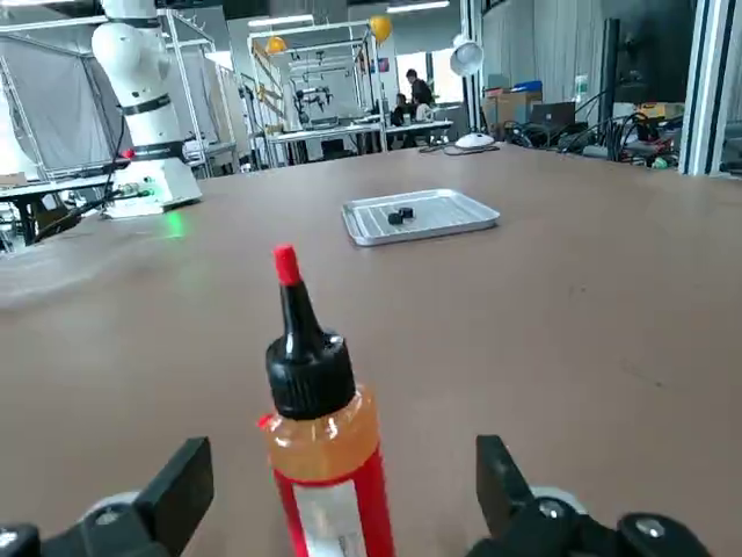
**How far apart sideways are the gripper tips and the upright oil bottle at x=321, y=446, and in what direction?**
0.4 centimetres left.

